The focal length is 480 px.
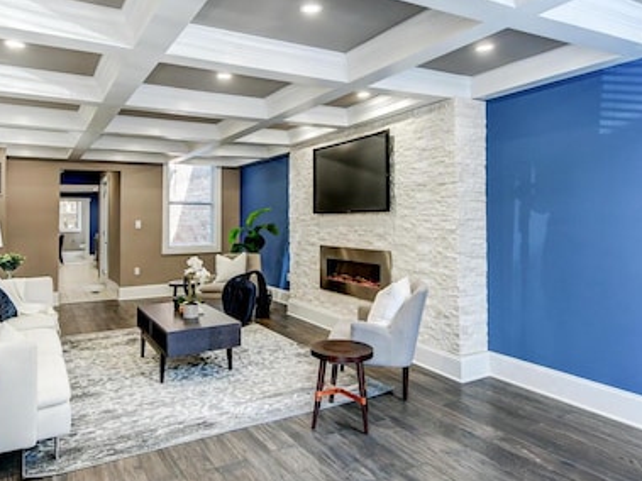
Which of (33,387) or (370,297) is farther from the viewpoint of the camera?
(370,297)

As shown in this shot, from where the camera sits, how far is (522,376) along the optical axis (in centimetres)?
448

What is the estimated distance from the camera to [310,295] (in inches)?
269

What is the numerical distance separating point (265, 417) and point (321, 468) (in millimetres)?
758

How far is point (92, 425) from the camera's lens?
341 centimetres

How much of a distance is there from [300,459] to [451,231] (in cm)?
250

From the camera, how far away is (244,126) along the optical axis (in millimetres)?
5529

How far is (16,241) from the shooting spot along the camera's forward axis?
7.36m

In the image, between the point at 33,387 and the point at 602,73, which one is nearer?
the point at 33,387

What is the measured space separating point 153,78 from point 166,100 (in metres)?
0.34

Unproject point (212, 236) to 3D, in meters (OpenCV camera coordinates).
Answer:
(-2.12, -0.11, 9.21)

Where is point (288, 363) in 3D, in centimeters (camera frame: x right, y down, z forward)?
(-34, 120, 489)

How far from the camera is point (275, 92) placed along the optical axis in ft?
15.7

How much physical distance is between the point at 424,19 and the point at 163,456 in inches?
128

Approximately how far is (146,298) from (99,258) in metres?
3.37

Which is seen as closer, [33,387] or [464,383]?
[33,387]

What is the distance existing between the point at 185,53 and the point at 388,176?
2.78 metres

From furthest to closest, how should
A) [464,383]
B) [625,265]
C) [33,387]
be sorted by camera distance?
[464,383], [625,265], [33,387]

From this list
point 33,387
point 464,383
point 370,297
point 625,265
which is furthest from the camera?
point 370,297

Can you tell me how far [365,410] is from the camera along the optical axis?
11.3ft

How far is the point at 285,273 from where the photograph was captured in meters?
7.93

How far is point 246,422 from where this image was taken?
11.7ft

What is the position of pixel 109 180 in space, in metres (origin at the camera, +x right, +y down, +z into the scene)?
(-4.22, -1.21, 9.18)
